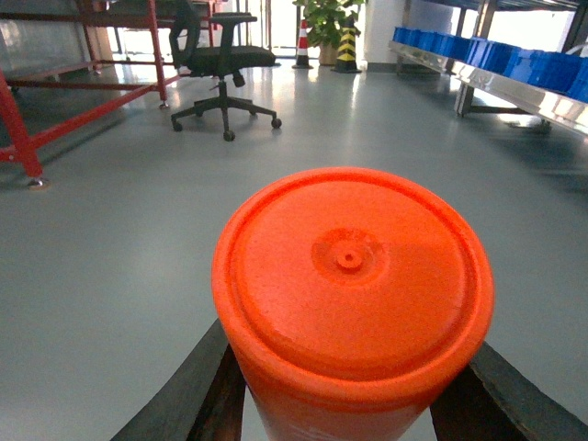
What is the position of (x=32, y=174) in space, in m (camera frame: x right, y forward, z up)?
(-1.052, 1.456, 0.216)

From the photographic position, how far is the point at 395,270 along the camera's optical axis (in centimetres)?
6.5

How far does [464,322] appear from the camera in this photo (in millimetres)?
61

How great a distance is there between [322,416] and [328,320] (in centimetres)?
1.7

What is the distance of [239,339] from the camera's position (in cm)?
6.0

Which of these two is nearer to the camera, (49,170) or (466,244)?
(466,244)

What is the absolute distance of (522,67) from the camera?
5.555ft

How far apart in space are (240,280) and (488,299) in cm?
4.3

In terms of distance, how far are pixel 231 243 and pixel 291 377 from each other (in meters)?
0.025

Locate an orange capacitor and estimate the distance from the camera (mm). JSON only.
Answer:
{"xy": [355, 284], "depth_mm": 63}

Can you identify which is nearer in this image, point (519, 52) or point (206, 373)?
point (206, 373)

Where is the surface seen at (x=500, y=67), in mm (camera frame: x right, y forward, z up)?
(1068, 1940, 857)

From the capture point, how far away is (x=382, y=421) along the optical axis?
6.3 centimetres

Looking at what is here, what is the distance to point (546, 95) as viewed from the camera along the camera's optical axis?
4.914 feet

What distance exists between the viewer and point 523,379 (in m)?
0.070

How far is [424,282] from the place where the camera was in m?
0.064

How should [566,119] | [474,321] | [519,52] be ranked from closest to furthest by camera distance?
[474,321] → [566,119] → [519,52]

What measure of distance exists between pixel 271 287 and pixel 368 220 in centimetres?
2.1
